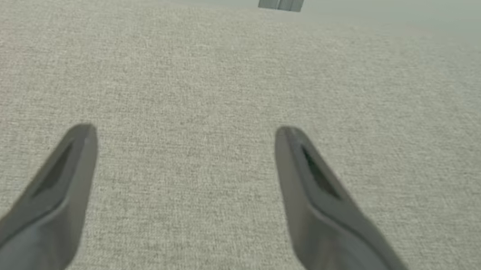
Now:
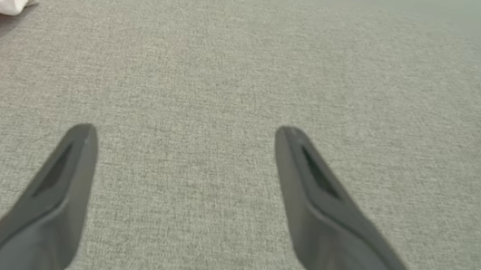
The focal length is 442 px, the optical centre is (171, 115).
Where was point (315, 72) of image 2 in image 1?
[286, 102]
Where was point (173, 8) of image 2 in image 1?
[136, 36]
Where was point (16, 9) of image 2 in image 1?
out of view
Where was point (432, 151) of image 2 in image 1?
[412, 187]
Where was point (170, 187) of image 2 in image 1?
[129, 250]
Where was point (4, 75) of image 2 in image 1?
out of view
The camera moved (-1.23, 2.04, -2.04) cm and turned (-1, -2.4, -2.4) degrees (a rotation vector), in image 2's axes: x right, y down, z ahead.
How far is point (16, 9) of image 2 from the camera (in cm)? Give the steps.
Match in image 1: out of view, so can't triangulate
Depth by eye ≈ 30.9 cm
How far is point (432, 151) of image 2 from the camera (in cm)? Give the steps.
Match in image 1: (412, 187)
Lens distortion: small
Corrected for the turn = (412, 187) rotated by (1, 2.4, 2.4) degrees = (433, 191)
Disparity in y = 191 - 151 = 40 px
Pixels from centre = 191 - 115 = 76 px
Depth = (focal length * move down - pixels from centre * move ahead) / disparity = (442 * 2.04 - 76 * (-2.04)) / 40 = (901.68 - (-155.04)) / 40 = 1056.72 / 40 = 26.4 cm
